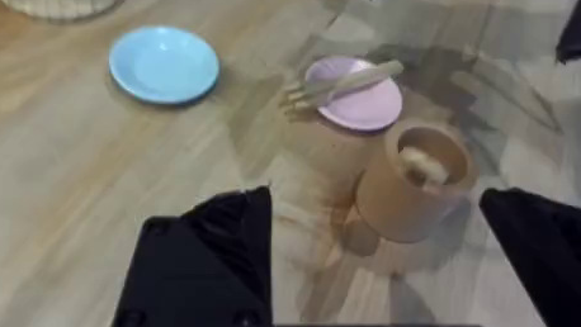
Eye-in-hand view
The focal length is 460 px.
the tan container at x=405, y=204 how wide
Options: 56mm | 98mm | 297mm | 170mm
56mm
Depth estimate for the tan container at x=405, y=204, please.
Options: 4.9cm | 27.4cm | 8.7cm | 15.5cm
27.4cm
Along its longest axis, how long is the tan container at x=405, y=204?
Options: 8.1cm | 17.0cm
8.1cm
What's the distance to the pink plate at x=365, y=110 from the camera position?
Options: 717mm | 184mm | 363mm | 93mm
363mm
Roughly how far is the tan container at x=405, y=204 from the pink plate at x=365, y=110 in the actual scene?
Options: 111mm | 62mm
111mm
